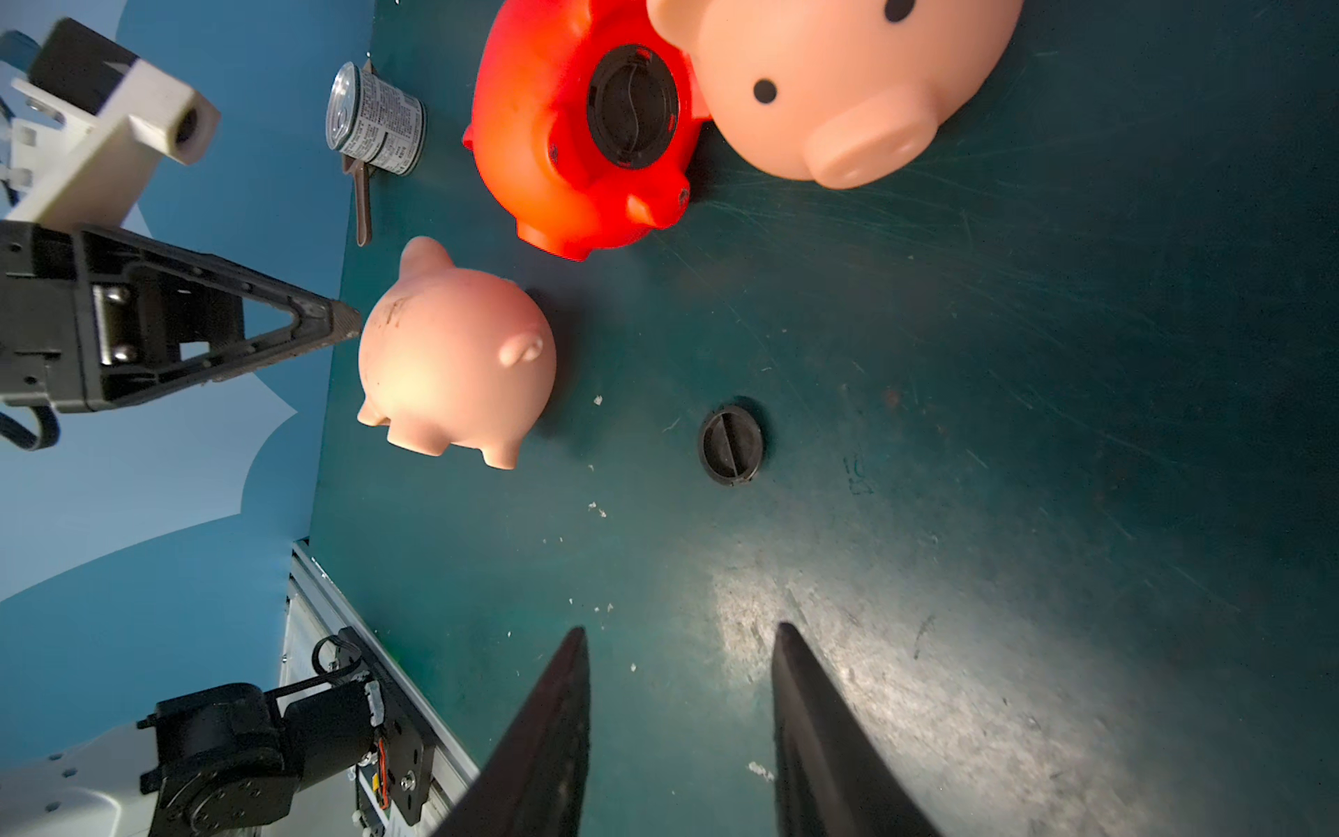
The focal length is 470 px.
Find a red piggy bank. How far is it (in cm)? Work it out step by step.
Location: (583, 129)
Edge pixels: (474, 99), (693, 149)
Size in the image = sqrt((693 - 474)^2 + (149 - 99)^2) = 225 px
True size: about 10.2 cm
Distance from the camera = focal length * true size / size in the image = 470 * 10.2 / 225 = 21.3 cm
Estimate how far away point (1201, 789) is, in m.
0.13
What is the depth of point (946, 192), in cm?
18.1
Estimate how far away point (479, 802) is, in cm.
6.3
